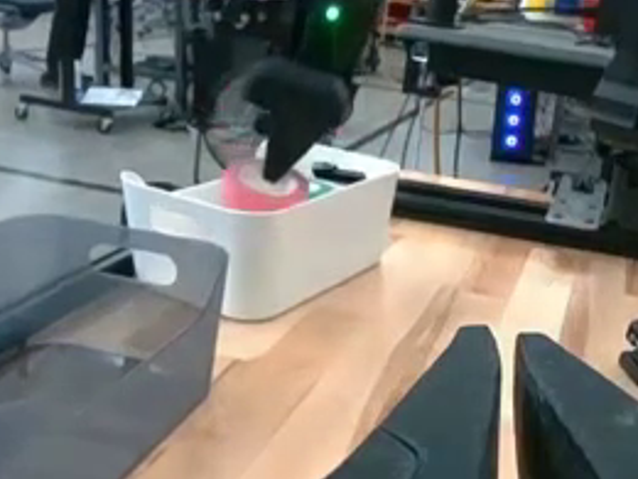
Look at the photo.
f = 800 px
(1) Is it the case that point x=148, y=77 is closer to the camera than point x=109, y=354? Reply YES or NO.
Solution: NO
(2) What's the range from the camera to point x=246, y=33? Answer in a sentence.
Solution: I'd estimate 54.2 cm.
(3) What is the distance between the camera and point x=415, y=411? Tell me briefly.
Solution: Maybe 8.1 cm.
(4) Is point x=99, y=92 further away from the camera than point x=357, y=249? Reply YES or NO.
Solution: YES
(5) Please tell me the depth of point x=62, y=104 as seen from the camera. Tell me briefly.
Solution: About 441.4 cm.
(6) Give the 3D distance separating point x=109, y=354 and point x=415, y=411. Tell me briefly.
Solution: About 45.7 cm.
